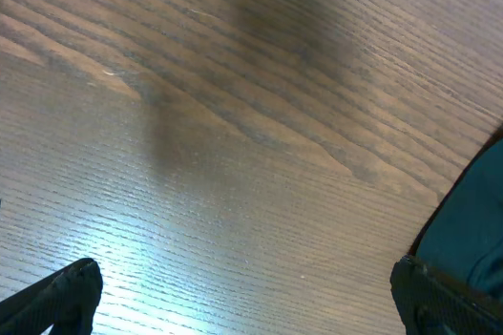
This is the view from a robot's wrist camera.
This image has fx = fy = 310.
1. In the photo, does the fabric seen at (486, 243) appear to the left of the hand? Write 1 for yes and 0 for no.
0
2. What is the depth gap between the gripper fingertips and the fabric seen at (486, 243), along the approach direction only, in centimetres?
That'd be 13.2 centimetres.
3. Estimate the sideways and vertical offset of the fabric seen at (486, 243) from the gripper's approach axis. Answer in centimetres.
You'd move 20.1 centimetres to the right and 10.1 centimetres down.
